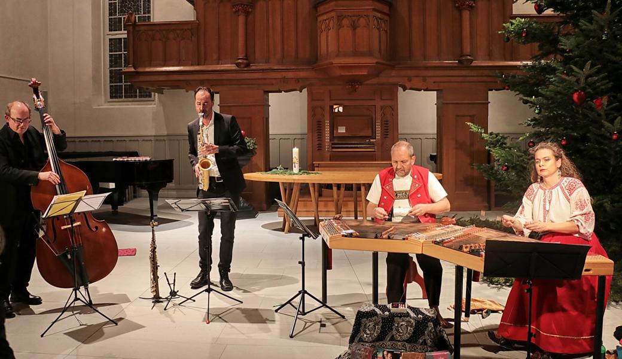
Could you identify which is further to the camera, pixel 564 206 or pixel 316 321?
pixel 316 321

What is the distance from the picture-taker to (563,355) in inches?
125

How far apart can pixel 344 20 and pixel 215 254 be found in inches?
192

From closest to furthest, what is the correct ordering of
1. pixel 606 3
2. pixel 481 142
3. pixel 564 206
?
pixel 564 206 < pixel 606 3 < pixel 481 142

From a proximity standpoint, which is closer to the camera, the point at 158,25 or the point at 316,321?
the point at 316,321

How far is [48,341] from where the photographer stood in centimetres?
367

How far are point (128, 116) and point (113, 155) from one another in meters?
2.25

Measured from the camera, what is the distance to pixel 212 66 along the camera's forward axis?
401 inches

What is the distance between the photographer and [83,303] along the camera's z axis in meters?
4.57

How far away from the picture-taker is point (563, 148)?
5094mm

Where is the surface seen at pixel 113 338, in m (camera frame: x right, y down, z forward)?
(-1.38, 1.11, 3.73)

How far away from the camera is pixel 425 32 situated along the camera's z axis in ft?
32.4

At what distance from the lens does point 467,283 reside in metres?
3.79

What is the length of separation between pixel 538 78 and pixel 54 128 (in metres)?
4.78

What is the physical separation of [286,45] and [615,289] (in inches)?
283

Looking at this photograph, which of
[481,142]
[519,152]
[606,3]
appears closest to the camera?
[606,3]

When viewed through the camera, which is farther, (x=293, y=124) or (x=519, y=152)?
(x=293, y=124)

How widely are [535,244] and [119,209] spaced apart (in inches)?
374

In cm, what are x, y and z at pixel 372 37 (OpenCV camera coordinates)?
(107, -245, 925)

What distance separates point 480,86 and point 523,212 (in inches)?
274

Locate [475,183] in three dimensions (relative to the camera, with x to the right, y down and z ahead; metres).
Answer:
(3.09, 0.07, 10.07)

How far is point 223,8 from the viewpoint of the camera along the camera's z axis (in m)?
10.2

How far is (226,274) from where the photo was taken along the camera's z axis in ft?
16.3
